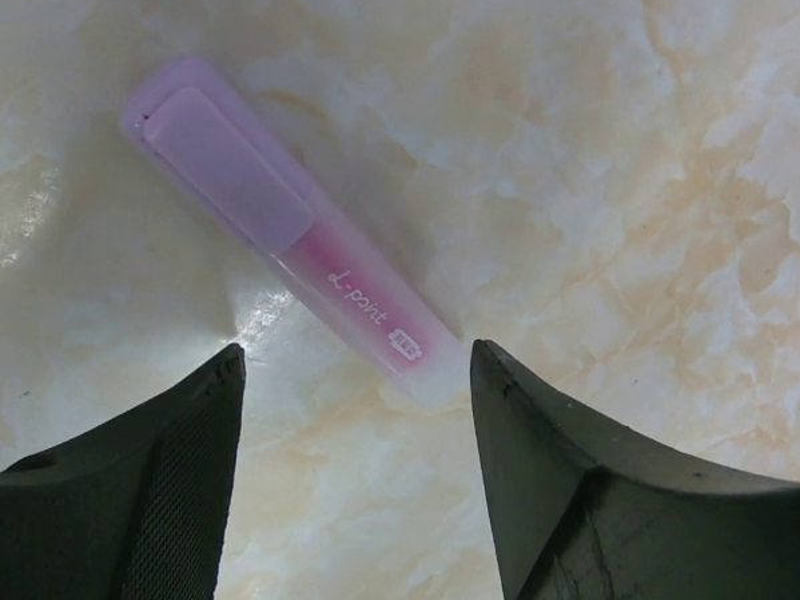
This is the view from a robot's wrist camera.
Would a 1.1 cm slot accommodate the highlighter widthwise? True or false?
False.
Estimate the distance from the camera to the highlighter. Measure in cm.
11.7 cm.
